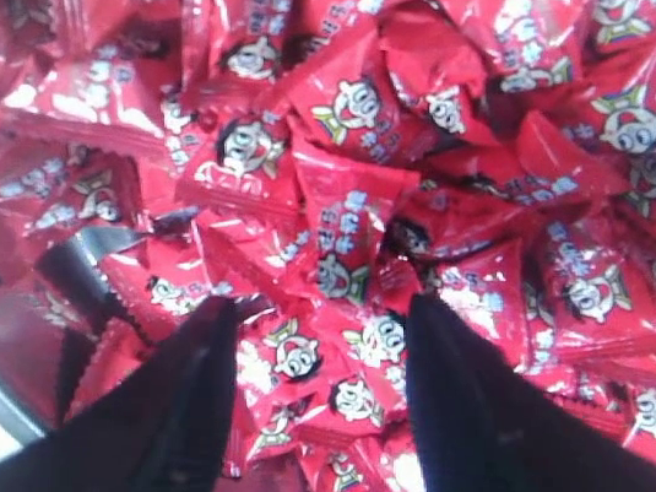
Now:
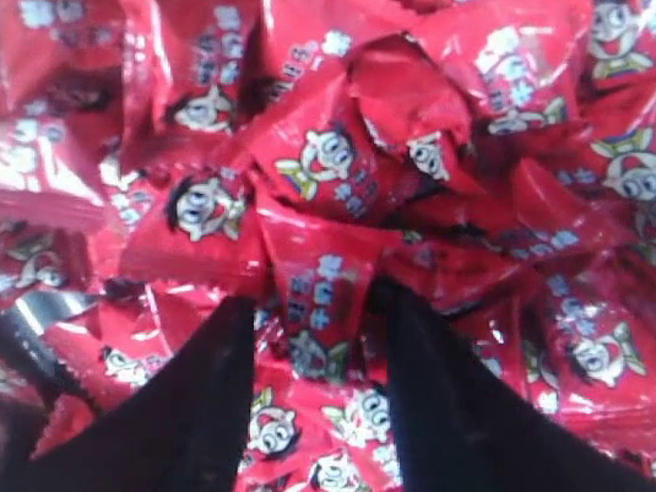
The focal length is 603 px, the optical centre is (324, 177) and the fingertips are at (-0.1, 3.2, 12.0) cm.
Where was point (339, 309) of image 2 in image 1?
[363, 236]
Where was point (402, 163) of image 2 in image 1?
[422, 119]
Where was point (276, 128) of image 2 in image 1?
[313, 77]
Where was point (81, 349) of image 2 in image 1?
[130, 279]
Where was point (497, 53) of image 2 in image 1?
[512, 16]
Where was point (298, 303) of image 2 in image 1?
[327, 231]
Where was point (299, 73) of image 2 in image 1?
[336, 28]
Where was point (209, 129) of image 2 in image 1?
[255, 76]
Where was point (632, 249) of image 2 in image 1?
[625, 200]
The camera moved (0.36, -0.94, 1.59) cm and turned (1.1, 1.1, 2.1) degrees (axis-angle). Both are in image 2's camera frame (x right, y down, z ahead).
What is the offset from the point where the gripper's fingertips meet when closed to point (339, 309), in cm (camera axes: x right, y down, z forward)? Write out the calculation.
In image 1: (363, 236)
Lens distortion: small
Corrected for the turn = (363, 236) rotated by (-1.1, -1.1, -2.1) degrees = (354, 246)
Parallax in y = 246 - 309 = -63 px
Pixels from centre = 246 - 177 = 69 px
Depth = (focal length × move down - pixels from centre × move ahead) / parallax = (603 × (-0.94) - 69 × 1.59) / (-63) = (-566.82 - 109.71) / (-63) = -676.53 / (-63) = 10.7 cm
Right of the camera = (x - centre x) × depth / focal length = (339 - 324) × 10.7 / 603 = 0.3 cm
Down from the camera = (y - centre y) × depth / focal length = (309 - 177) × 10.7 / 603 = 2.3 cm
From the fingertips = (right, down, depth) - fingertips = (0.3, 2.3, 10.7) - (-0.1, 3.2, 12.0) = (0.4, -0.9, -1.3) cm
Would closing now pinch that exact spot? maybe
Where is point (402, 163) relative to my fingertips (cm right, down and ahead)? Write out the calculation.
In image 1: (422, 119)
Lens distortion: small
Corrected for the turn = (422, 119) rotated by (-1.1, -1.1, -2.1) degrees = (408, 127)
Parallax in y = 127 - 163 = -36 px
Pixels from centre = 127 - 177 = -50 px
Depth = (focal length × move down - pixels from centre × move ahead) / parallax = (603 × (-0.94) - (-50) × 1.59) / (-36) = (-566.82 - (-79.5)) / (-36) = -487.32 / (-36) = 13.5 cm
Right of the camera = (x - centre x) × depth / focal length = (402 - 324) × 13.5 / 603 = 1.7 cm
Down from the camera = (y - centre y) × depth / focal length = (163 - 177) × 13.5 / 603 = -0.3 cm
From the fingertips = (right, down, depth) - fingertips = (1.7, -0.3, 13.5) - (-0.1, 3.2, 12.0) = (1.8, -3.5, 1.5) cm
Would closing now pinch that exact spot? no
